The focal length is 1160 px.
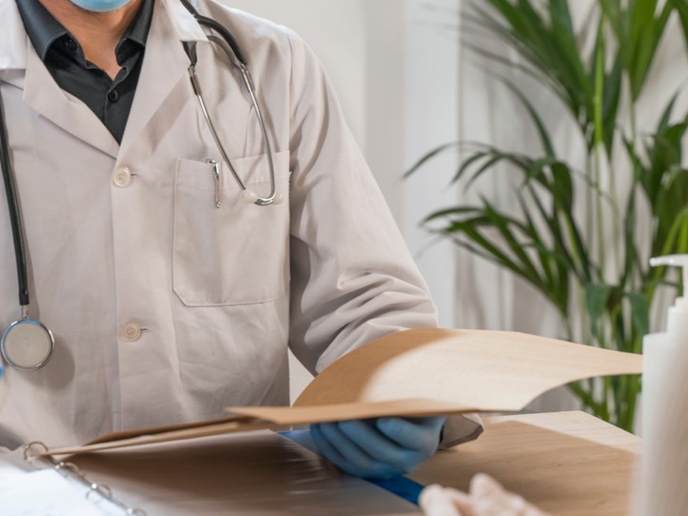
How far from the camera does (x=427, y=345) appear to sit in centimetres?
122

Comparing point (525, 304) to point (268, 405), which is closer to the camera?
point (268, 405)

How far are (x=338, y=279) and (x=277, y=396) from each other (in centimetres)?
19

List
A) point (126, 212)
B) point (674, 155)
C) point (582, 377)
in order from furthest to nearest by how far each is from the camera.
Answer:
point (674, 155) > point (126, 212) > point (582, 377)

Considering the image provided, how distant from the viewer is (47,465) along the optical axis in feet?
3.77

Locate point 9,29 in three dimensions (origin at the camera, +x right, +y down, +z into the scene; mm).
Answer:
(-419, -286, 1435)

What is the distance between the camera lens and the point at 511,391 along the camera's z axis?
103 centimetres

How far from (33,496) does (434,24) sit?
1.98m

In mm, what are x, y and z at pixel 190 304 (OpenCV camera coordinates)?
(-196, 59, 1469)

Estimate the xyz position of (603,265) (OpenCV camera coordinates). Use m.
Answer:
(0.58, 0.02, 2.61)

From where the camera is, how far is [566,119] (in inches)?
109

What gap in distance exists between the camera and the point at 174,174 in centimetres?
146

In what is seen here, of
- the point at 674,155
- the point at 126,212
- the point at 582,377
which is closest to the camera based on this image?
the point at 582,377

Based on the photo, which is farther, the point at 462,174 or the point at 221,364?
the point at 462,174

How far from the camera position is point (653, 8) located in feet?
8.13

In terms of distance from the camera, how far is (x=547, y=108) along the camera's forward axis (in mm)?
2758

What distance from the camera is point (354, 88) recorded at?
2.80 m

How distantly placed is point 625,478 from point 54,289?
700mm

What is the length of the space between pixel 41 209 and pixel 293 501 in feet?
1.75

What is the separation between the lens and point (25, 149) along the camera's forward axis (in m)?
1.40

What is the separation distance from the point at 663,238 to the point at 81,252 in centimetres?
149

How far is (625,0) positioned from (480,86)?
15.1 inches
